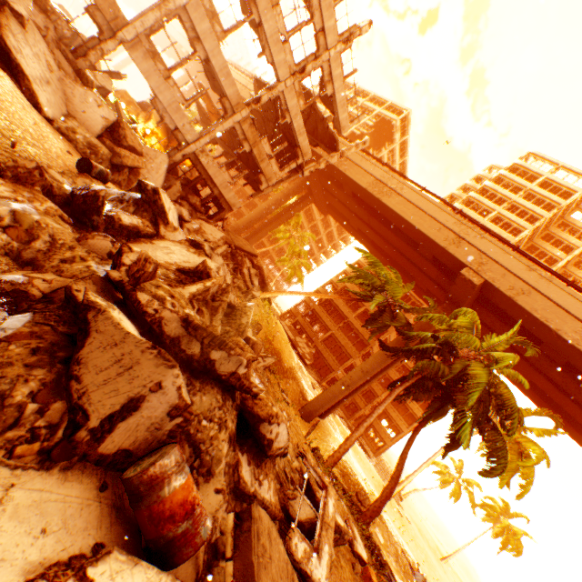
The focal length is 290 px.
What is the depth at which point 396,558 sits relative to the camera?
20250mm

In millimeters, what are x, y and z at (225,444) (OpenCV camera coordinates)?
(-1067, 2481, 4711)

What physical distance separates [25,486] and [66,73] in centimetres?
1440

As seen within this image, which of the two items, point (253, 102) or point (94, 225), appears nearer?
point (94, 225)

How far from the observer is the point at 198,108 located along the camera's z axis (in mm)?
26547

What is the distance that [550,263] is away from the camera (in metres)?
44.2

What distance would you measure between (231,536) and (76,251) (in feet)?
16.3

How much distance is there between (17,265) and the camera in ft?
14.2

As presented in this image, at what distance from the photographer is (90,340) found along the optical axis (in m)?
3.13

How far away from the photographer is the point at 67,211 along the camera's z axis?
6.57 metres

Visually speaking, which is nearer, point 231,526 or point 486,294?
point 231,526

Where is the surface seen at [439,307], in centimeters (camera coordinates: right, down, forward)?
(1297, 147, 2539)

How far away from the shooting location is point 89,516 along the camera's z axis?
258 cm

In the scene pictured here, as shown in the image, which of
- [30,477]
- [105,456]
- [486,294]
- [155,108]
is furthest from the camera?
[486,294]

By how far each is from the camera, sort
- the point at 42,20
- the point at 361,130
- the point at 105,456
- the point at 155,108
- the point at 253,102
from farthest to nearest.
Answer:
the point at 361,130 → the point at 253,102 → the point at 155,108 → the point at 42,20 → the point at 105,456

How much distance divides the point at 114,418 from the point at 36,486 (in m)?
0.70

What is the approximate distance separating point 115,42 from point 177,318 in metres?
13.5

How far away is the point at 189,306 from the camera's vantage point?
5.69 meters

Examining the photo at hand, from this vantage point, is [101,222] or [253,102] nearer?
[101,222]

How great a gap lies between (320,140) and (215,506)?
2406 cm

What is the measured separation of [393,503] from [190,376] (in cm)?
3365

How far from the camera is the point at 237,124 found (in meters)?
16.3

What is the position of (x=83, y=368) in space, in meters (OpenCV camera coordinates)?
(-2.17, 0.81, 3.04)
